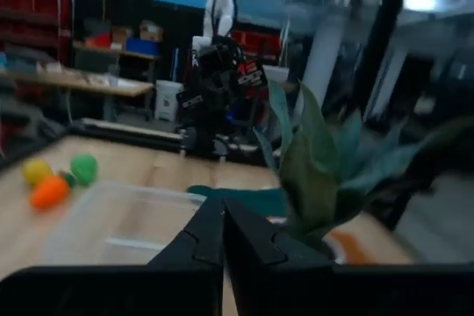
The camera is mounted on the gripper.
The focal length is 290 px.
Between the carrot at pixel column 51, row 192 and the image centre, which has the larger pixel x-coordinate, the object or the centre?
The centre

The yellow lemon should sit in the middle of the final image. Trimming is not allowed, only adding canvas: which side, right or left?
Left

